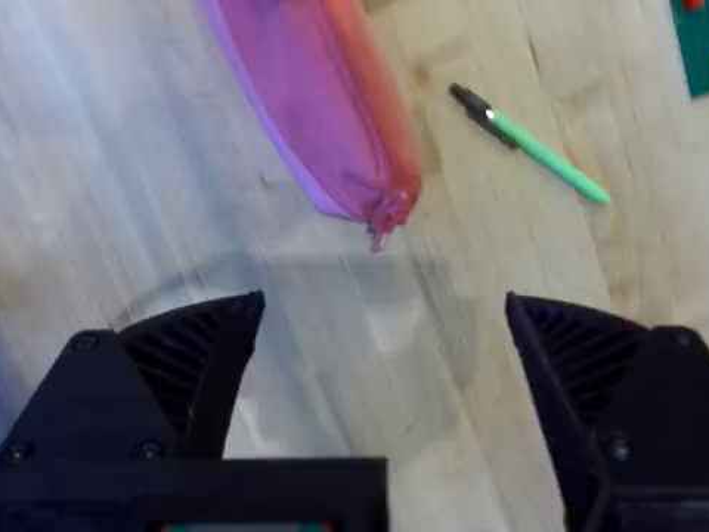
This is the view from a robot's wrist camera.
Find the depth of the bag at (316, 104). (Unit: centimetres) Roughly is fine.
approx. 29 cm

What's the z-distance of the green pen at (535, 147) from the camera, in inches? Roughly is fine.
approx. 15 in

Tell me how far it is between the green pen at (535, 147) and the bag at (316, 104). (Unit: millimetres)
approx. 175 mm

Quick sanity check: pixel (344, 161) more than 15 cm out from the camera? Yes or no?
yes

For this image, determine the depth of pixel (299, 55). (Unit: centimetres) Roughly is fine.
approx. 28 cm

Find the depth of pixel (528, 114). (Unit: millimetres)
approx. 383 mm

